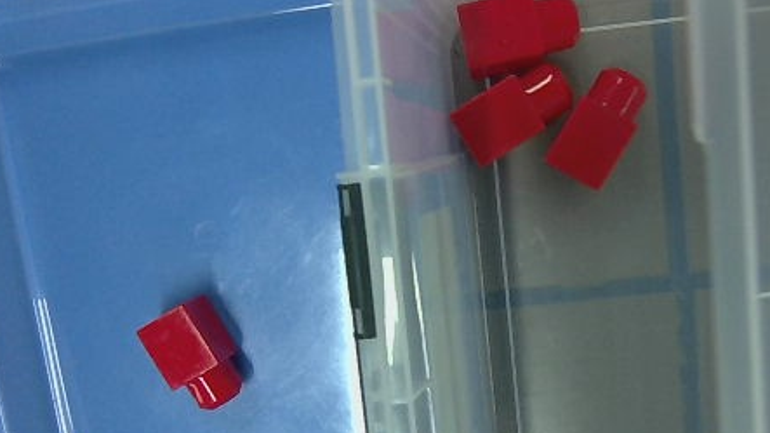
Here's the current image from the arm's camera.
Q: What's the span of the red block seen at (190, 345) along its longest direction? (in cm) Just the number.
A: 5.7
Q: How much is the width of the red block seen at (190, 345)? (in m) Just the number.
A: 0.040
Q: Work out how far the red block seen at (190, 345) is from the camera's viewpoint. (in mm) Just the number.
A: 422
